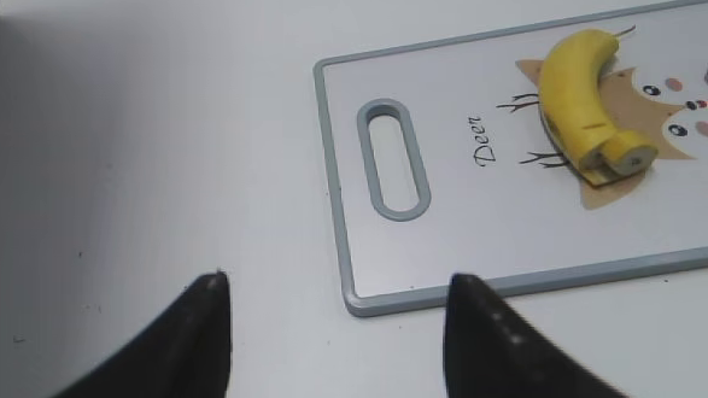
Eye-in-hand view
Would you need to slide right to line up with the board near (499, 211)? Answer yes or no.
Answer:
Yes.
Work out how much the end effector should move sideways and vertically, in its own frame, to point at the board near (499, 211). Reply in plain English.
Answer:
The sideways and vertical offset from the gripper's axis to the board near (499, 211) is 4.2 inches right and 3.6 inches down.
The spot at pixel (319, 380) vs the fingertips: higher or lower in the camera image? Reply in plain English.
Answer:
In the camera image, the spot at pixel (319, 380) appears lower than the fingertips.
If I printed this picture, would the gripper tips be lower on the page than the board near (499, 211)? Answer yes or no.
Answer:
Yes.
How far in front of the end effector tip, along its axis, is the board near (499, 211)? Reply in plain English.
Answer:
The remaining forward travel before the fingers are even with the board near (499, 211) is 9.6 inches.
